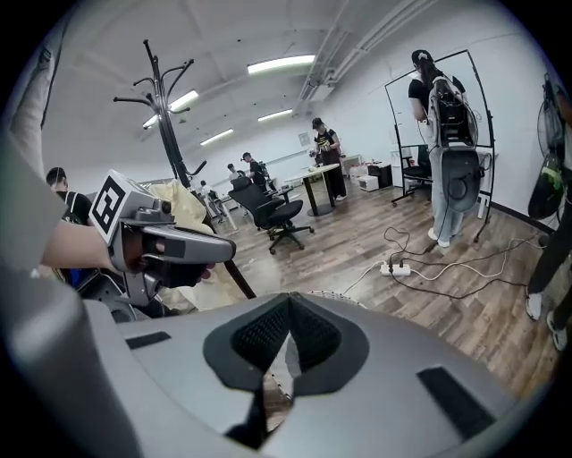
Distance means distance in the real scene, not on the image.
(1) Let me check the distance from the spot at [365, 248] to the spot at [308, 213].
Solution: 1.48 m
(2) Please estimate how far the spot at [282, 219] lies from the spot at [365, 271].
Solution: 0.97 m
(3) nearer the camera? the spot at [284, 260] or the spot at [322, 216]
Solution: the spot at [284, 260]
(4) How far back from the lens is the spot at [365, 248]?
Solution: 1.24 m
